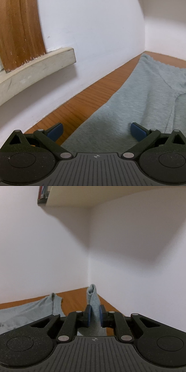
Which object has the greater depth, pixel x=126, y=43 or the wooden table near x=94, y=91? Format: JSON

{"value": "pixel x=126, y=43"}

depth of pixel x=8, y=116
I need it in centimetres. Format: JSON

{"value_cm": 13.9}

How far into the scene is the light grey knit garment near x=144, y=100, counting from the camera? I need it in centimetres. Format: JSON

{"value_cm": 20.0}

